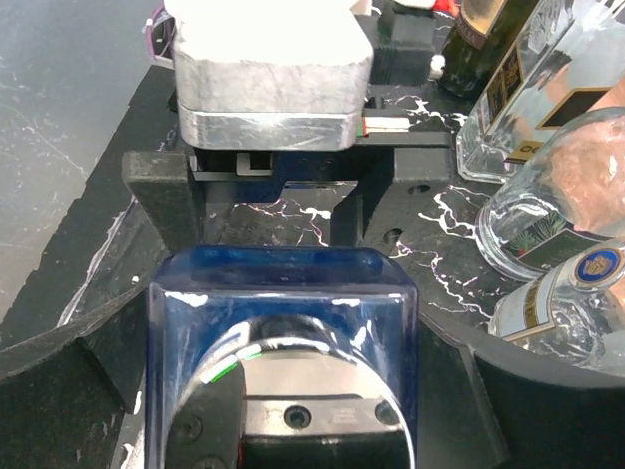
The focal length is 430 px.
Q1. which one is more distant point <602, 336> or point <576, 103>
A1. Point <576, 103>

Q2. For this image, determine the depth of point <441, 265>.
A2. ~17 in

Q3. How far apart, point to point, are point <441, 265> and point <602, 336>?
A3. ~6 in

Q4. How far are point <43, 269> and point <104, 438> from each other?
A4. ~14 in

